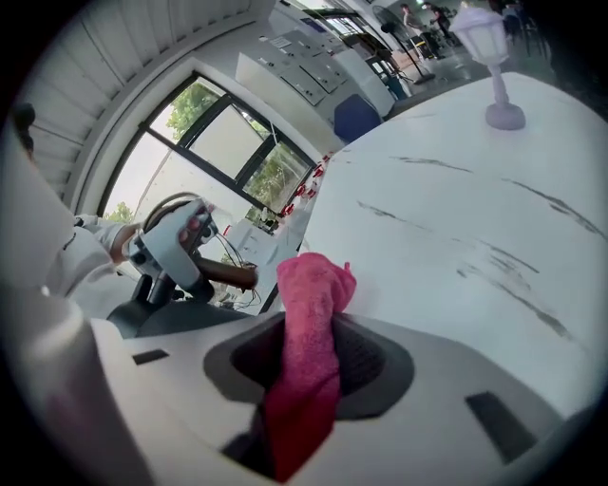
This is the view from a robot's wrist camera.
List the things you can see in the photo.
A pinkish-red cloth, a gripper, a white table with dark streaks, a pale lantern-shaped lamp, windows, white cabinets and a grey-and-black device with a brown cylindrical part are in view.

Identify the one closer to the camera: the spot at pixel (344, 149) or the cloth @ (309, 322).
The cloth @ (309, 322).

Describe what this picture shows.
A tilted fisheye view shows a gripper holding a pinkish-red cloth beside a white table with dark streaks and a pale lavender lantern-shaped lamp on it, with windows and a room in the background.

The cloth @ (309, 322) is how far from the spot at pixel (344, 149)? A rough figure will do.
0.55 meters.

